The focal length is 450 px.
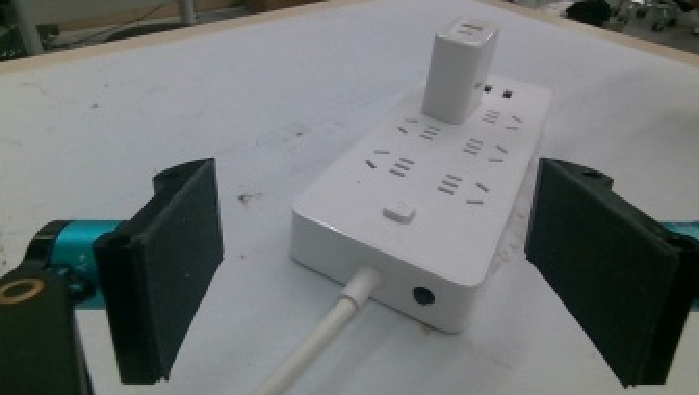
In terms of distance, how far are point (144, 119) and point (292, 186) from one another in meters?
0.126

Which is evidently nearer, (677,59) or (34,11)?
(677,59)

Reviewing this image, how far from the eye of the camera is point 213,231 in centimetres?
10.7

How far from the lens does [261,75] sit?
1.220ft

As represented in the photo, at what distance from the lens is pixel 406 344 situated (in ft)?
0.602

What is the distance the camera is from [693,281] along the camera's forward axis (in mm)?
70

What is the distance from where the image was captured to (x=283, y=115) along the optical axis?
322 millimetres

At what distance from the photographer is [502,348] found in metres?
0.186

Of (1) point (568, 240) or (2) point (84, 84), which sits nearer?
(1) point (568, 240)

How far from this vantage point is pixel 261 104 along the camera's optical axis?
13.10 inches

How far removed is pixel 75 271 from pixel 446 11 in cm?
57.5

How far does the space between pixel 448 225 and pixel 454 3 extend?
0.502m

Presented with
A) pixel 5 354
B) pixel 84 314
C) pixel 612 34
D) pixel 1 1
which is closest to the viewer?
pixel 5 354

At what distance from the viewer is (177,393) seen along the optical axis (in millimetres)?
159

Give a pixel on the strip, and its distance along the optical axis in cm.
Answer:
[435,183], 22.1 cm

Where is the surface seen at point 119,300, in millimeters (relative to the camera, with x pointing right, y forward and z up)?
(-37, 72, -17)

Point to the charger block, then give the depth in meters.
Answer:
[458,67], 0.251 meters

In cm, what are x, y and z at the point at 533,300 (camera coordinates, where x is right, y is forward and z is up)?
(8.3, 20.7, -4.6)

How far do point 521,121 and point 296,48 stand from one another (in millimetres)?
234
